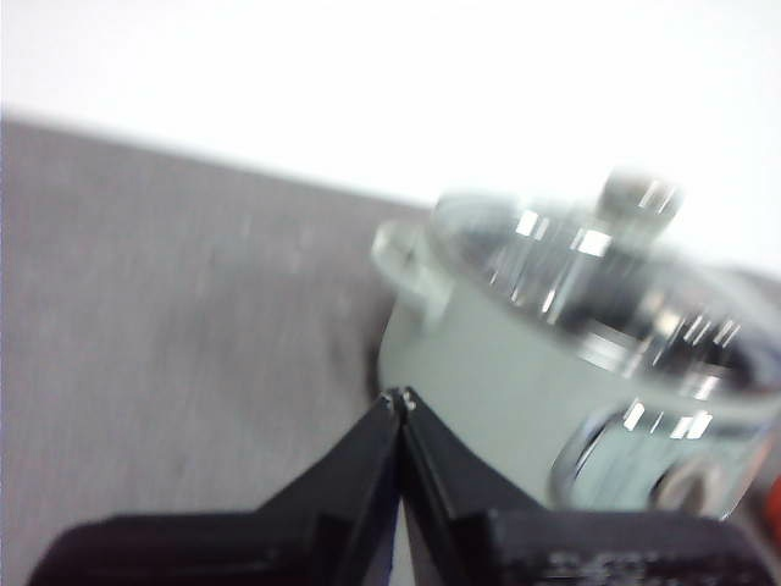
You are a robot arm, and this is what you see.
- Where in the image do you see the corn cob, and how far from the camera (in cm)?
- corn cob not visible
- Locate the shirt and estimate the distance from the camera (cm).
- can't see any shirt
- Approach-axis distance from fingertips to the blurred pot located at (x=488, y=354), please. A rough figure will do.
- around 15 cm
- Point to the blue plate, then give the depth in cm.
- no blue plate in this image
